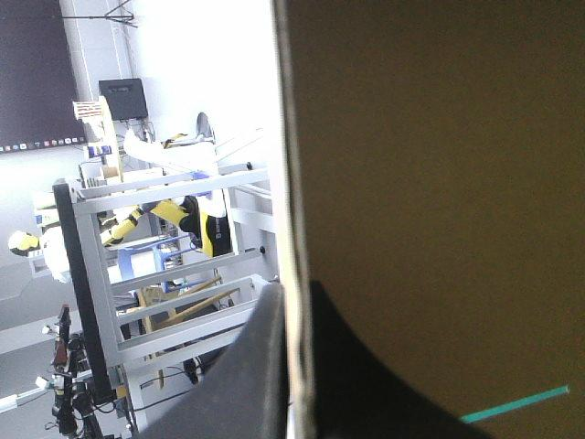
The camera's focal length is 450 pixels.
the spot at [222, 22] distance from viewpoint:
293.6cm
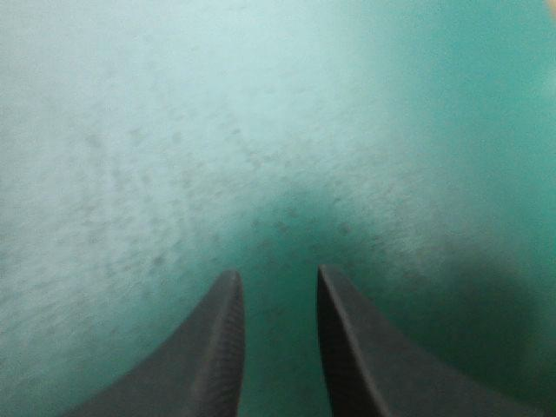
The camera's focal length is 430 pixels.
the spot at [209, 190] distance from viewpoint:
29.9cm
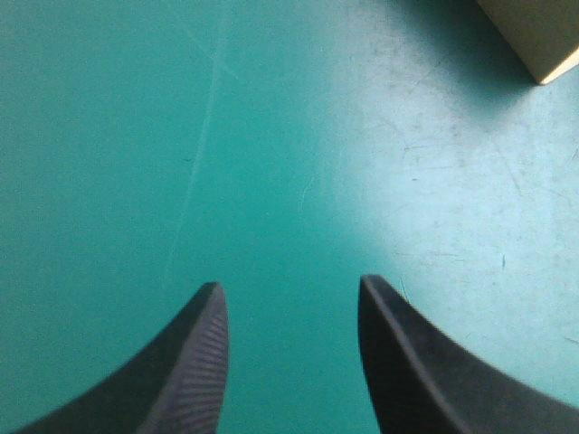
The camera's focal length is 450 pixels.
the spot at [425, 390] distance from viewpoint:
6.8cm
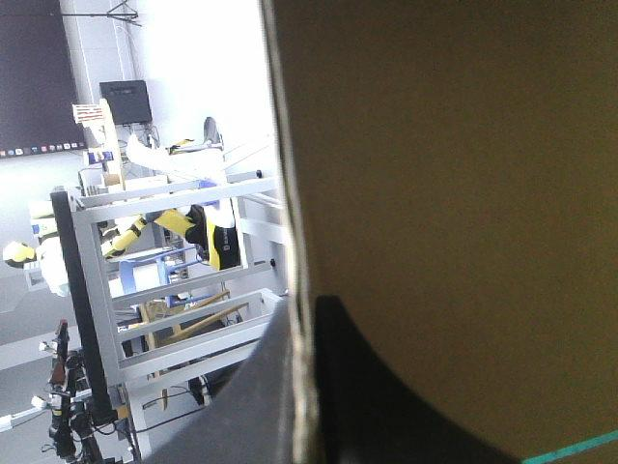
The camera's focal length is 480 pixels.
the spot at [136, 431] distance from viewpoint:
183.3cm
